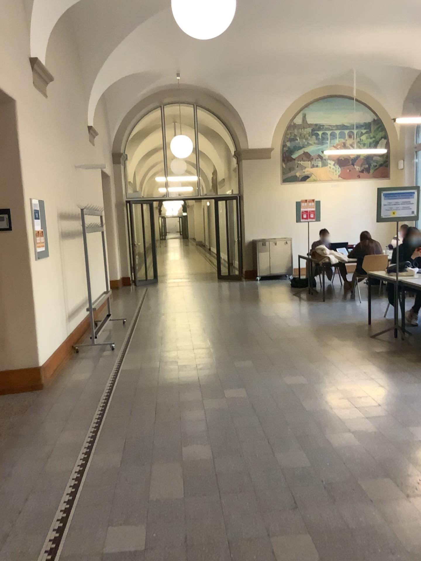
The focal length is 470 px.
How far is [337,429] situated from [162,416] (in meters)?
1.33

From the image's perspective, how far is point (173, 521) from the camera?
7.85ft

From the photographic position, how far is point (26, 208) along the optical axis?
14.6 feet

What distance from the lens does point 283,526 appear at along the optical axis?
2326 millimetres

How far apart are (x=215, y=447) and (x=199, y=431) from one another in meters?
0.26

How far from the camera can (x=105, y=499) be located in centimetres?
261

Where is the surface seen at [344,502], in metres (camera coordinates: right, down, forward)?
(0.72, 1.21, 2.49)

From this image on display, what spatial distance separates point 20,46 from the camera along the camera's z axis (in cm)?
432

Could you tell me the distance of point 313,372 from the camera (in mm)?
4500

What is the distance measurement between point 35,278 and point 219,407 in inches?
87.2

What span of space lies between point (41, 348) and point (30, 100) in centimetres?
256

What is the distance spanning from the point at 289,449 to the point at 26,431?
6.40 feet

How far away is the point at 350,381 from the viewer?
422 centimetres

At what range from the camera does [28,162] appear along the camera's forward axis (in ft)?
15.3

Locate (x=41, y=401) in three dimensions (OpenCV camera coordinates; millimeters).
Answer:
(-1468, 1109, 4090)

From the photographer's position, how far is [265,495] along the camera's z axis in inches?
102

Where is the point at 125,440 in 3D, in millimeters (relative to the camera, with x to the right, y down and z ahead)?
(-596, 1172, 3297)

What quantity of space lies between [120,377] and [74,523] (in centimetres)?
222
